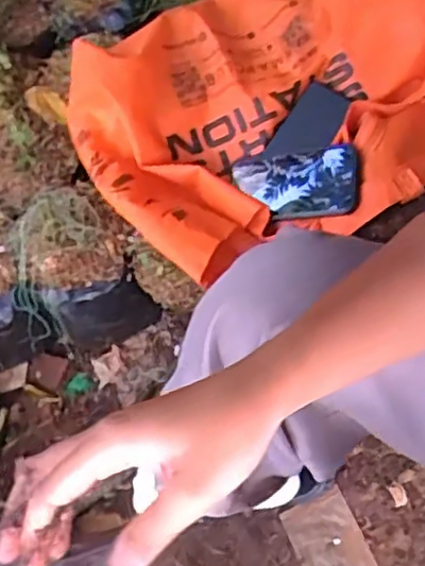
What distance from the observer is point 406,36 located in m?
0.733

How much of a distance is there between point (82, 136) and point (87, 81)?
0.192 ft

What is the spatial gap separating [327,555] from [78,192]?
0.510 m

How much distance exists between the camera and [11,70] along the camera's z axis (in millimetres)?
920

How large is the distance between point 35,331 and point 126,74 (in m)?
0.332

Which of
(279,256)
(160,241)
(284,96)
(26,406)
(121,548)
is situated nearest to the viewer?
(121,548)

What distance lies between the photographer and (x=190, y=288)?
75.7 centimetres

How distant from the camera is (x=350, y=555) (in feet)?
2.445

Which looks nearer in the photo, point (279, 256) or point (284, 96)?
point (279, 256)

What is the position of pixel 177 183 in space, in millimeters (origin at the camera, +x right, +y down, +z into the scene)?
(-37, -109, 743)

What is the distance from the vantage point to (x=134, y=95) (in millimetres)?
754

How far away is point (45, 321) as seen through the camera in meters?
0.836

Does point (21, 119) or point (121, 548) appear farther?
point (21, 119)

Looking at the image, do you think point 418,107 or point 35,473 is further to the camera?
point 418,107

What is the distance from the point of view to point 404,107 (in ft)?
2.297

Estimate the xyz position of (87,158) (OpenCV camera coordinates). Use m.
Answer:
(-0.133, -0.133, 0.736)

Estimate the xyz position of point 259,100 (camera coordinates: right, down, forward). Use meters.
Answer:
(0.052, -0.201, 0.746)

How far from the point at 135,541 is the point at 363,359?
0.151 metres

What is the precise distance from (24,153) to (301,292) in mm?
555

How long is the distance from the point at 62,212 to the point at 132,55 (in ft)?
0.630

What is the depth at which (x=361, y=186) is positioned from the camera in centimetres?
69.7

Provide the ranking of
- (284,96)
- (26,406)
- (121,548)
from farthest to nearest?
(26,406)
(284,96)
(121,548)

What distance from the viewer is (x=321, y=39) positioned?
75.7cm
